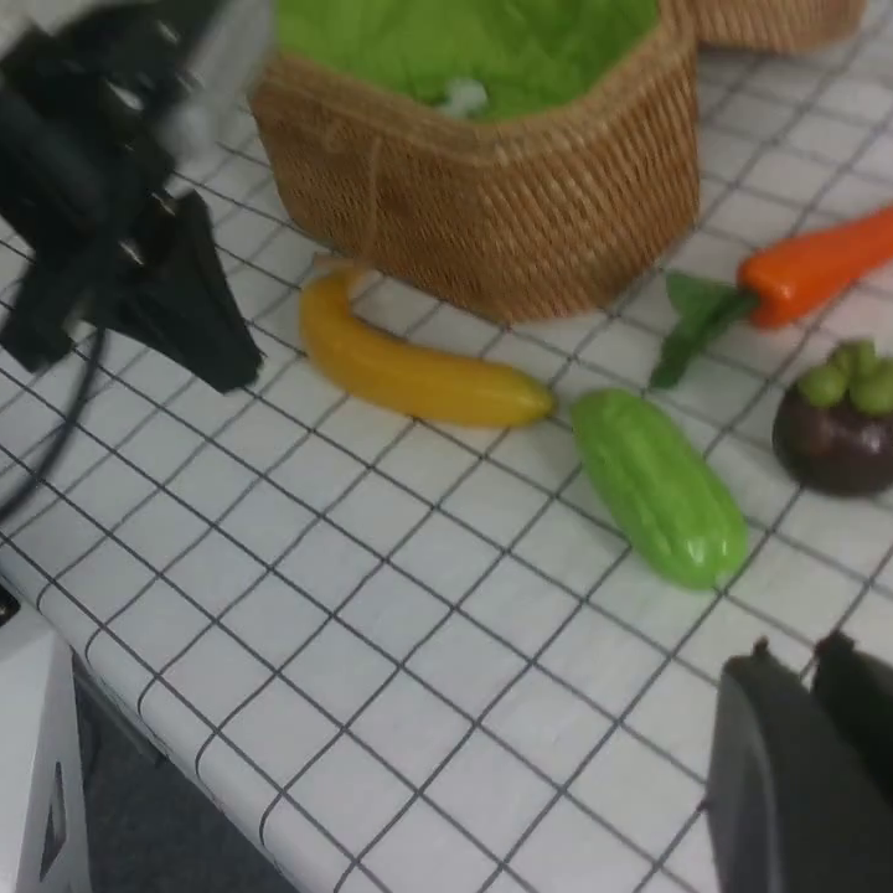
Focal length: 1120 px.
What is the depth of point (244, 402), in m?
0.671
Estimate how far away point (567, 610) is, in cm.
53.2
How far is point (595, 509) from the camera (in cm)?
56.3
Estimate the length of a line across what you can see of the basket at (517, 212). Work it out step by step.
Real size ~ 25.8 cm
Opposite edges: (285, 204), (696, 146)
Size in the image = sqrt((696 - 285)**2 + (204 - 146)**2) = 415 px
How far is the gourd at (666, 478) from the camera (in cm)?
51.8
